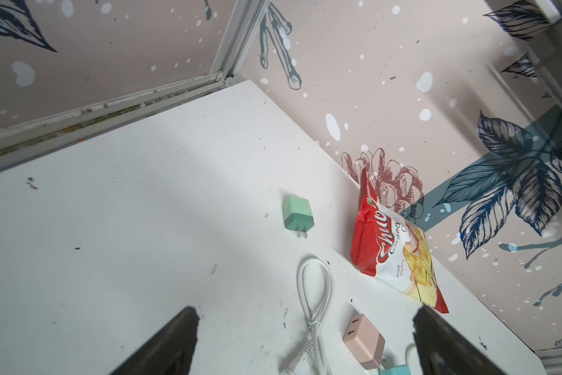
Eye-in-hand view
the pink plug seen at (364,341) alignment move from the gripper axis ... Right by 7.7 cm, down by 20.3 cm.
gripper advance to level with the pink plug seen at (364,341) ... 11.2 cm.
